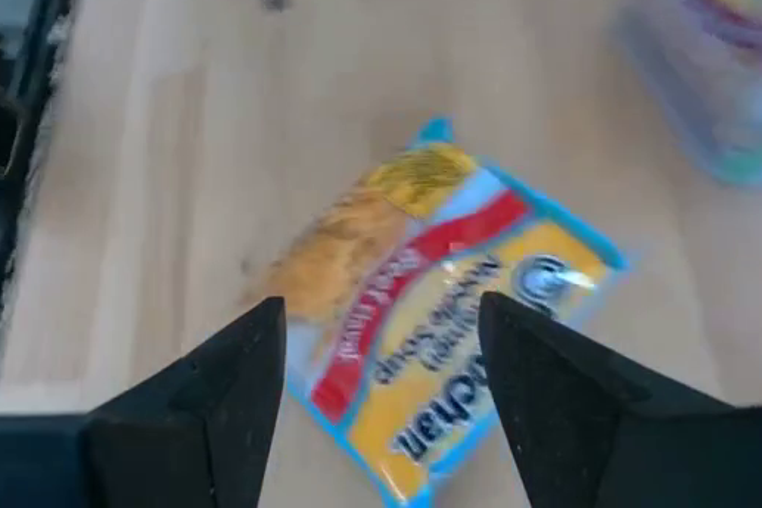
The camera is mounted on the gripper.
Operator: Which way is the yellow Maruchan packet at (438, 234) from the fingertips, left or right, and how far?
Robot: right by 3.2 centimeters
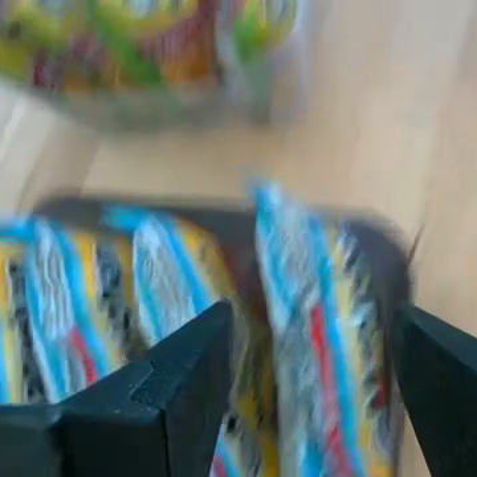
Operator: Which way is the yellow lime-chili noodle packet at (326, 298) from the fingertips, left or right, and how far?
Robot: right by 1.2 centimeters
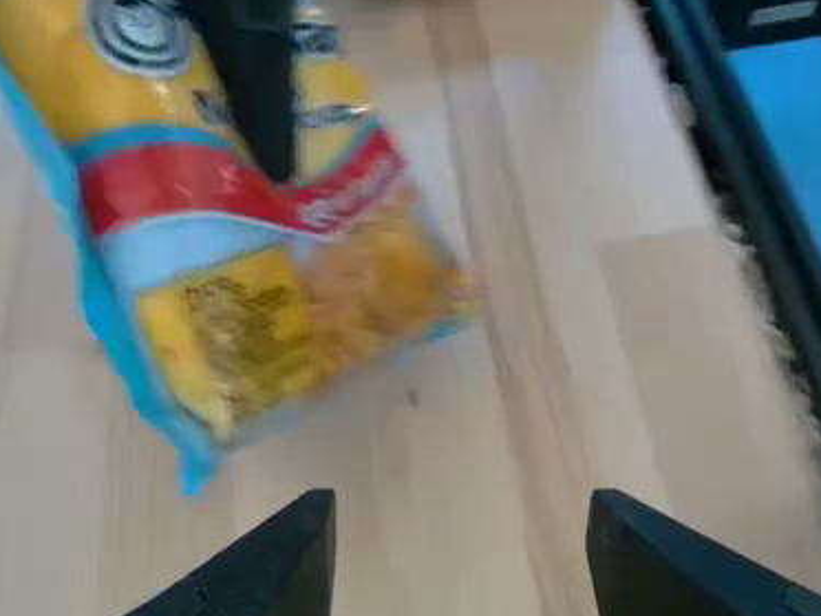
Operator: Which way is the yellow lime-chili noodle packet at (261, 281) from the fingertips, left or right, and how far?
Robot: left by 4.1 centimeters
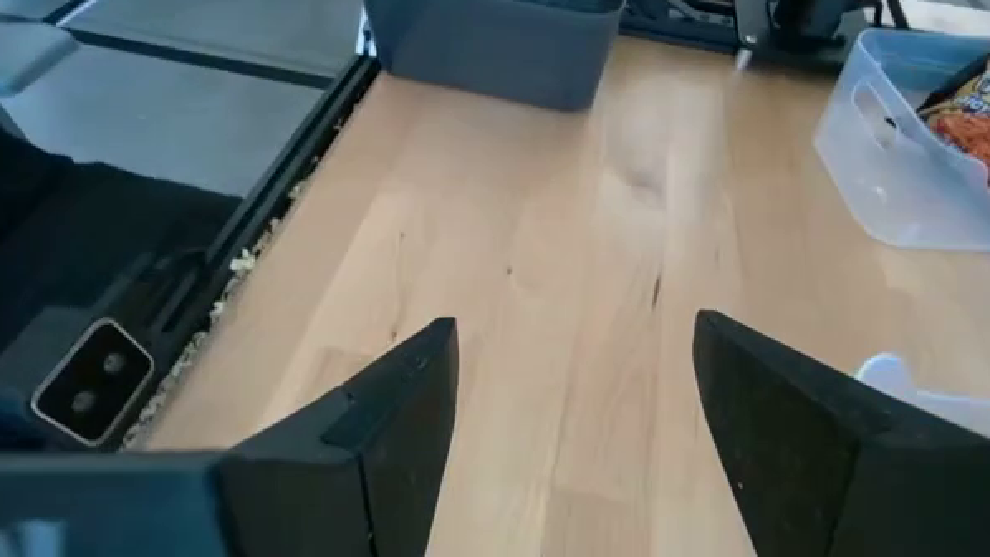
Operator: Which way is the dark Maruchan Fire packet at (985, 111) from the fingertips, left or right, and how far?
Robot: right by 30.7 centimeters
